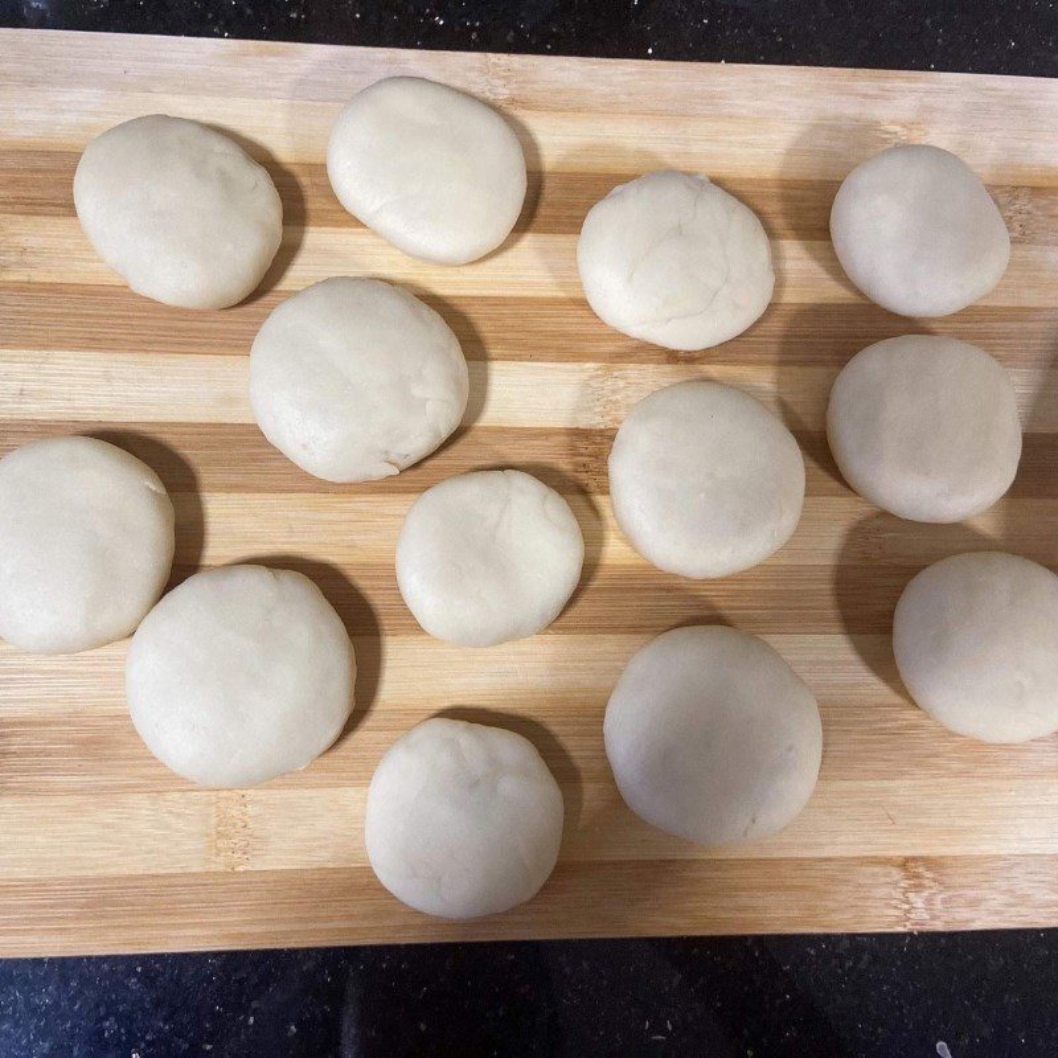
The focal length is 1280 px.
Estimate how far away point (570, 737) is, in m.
0.359
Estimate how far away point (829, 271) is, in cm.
38.1
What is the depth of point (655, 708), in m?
0.341
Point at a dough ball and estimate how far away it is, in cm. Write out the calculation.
Location: (241, 675)
Opposite edges: (138, 728), (341, 624)
Apparent span = √((341 - 138)² + (728 - 624)²) = 228 px
Actual span ≈ 6.0 cm
Distance = focal length · actual span / apparent span = 1280 · 6.0 / 228 = 33.7 cm
